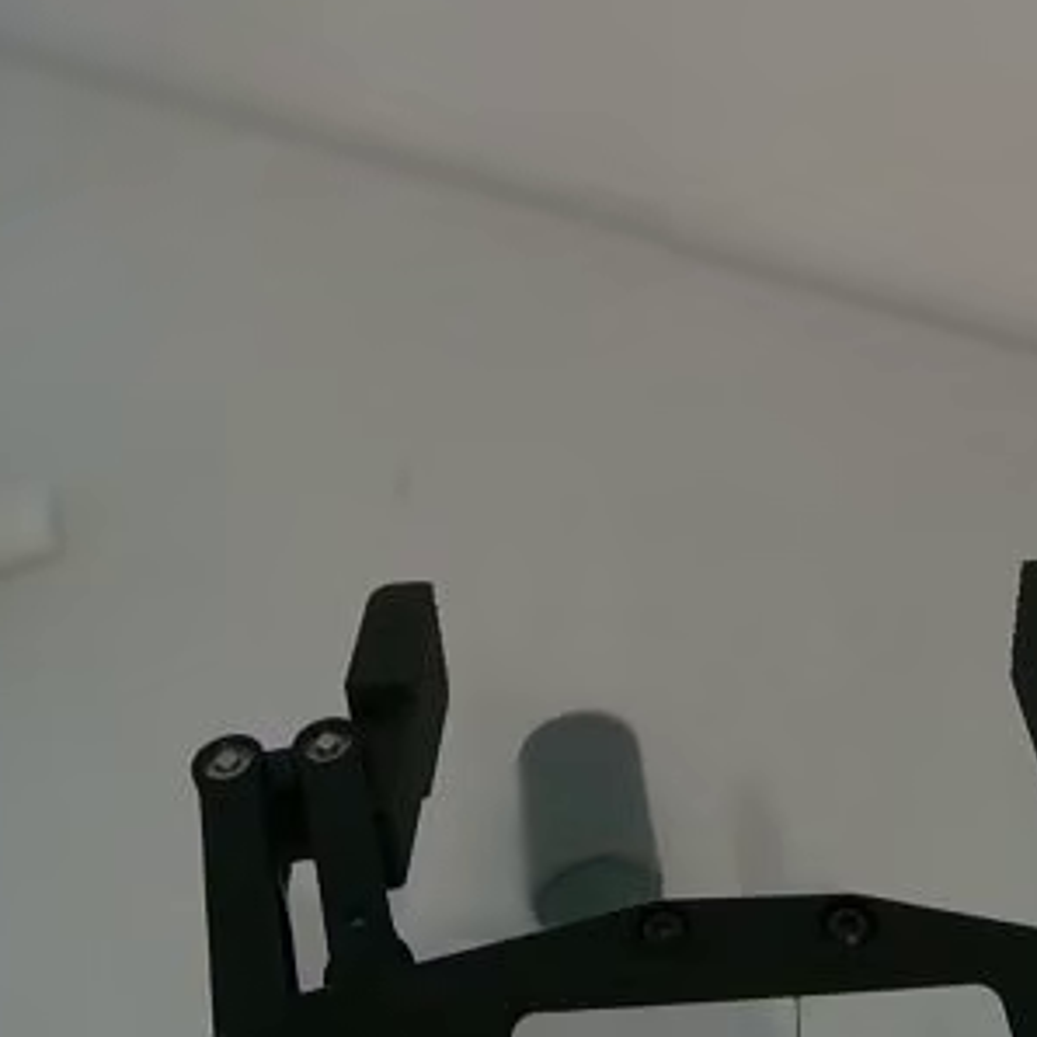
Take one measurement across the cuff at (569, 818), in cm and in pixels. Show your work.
Real size ≈ 2.6 cm
Opposite edges: (521, 827), (648, 804)
Size in pixels = √((648 − 521)² + (827 − 804)²) = 129 px
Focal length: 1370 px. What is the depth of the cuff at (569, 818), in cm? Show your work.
Depth = focal length × real size / size in pixels = 1370 × 2.6 / 129 = 27.6 cm
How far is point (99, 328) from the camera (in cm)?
43.2
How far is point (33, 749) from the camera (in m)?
0.301
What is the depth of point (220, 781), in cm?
14.0
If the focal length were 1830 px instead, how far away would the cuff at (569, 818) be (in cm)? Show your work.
Depth = focal length × real size / size in pixels = 1830 × 2.6 / 129 = 36.9 cm
